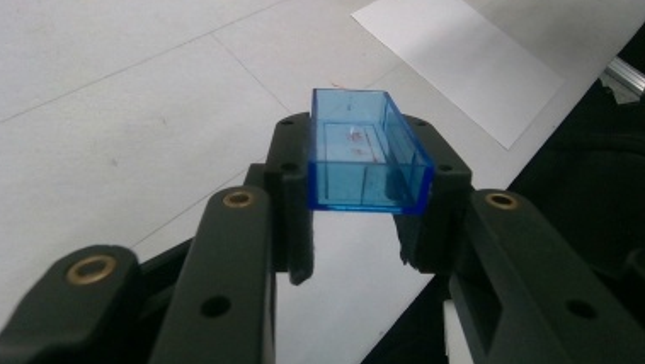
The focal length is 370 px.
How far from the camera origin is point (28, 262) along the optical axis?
0.152 meters

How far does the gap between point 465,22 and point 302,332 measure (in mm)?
268

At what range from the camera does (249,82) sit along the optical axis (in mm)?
222

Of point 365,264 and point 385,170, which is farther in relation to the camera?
point 365,264

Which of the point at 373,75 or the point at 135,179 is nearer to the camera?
the point at 135,179

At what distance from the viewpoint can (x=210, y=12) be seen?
24.2 centimetres

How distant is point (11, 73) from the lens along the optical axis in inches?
7.47

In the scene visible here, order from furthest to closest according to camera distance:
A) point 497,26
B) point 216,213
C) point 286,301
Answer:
point 497,26 > point 286,301 > point 216,213

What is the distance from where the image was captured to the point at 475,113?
25.2 cm

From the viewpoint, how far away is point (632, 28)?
350mm

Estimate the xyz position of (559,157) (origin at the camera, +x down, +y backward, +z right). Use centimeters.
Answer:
(-1.8, -26.8, 17.3)

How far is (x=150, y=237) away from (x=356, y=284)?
0.099m

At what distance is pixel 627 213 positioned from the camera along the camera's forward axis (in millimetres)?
232

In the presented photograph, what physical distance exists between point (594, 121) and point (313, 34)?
9.30 inches

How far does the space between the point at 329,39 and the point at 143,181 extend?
15.4 cm

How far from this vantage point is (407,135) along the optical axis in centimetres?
10.1

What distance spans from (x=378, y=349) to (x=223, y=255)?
13.6cm

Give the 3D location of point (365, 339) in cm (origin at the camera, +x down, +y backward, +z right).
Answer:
(7.2, -16.8, 1.9)

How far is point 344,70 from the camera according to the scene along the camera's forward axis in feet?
0.799

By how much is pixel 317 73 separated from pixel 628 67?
1554 mm

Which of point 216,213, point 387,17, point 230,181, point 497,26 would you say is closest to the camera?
point 216,213

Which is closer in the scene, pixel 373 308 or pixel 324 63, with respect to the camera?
pixel 373 308

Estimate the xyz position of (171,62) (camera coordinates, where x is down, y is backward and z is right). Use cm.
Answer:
(-7.1, -21.6, -8.9)
